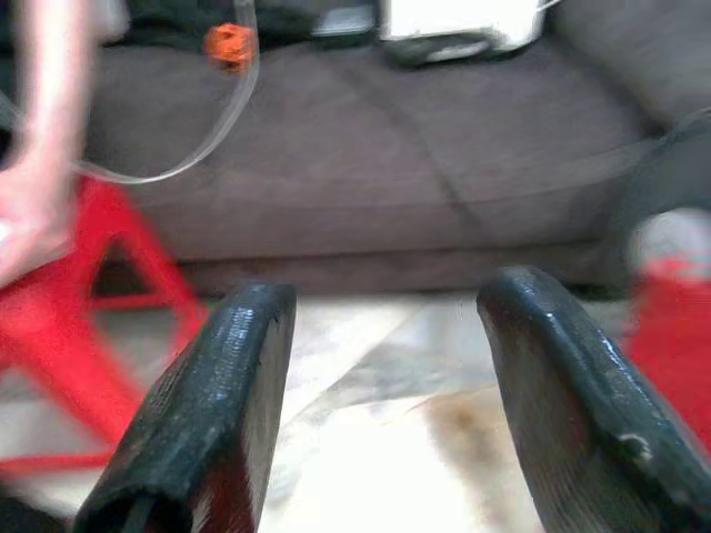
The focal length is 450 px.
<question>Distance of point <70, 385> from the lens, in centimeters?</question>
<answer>51.0 cm</answer>
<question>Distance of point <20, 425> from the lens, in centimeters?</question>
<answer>80.9 cm</answer>
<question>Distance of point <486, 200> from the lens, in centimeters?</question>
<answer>68.4 cm</answer>
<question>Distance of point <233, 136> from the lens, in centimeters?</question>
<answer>68.1 cm</answer>
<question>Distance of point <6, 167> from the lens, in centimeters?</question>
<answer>42.2 cm</answer>
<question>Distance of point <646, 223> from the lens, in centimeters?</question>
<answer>54.8 cm</answer>
